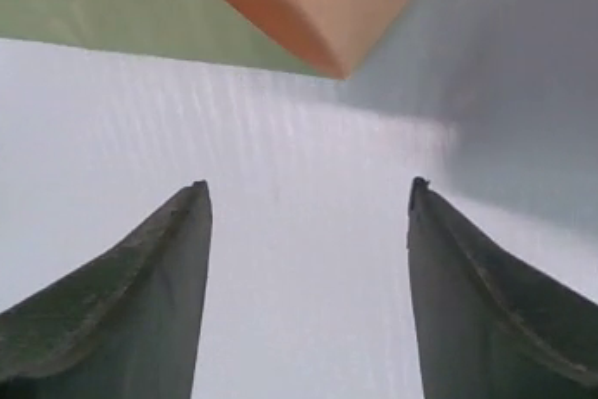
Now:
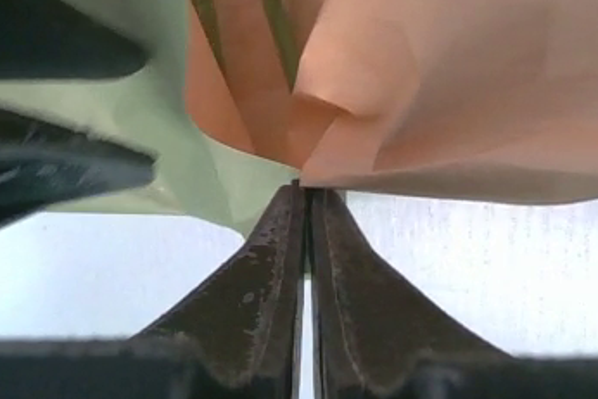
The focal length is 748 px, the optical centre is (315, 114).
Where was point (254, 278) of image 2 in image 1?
on the gripper
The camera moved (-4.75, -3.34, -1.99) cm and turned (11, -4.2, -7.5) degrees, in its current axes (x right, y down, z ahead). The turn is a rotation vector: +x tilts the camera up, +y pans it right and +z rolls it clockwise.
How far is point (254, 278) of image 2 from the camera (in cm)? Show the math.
Same point in image 1: it moves with the camera, so can't triangulate
Depth ≈ 9.5 cm
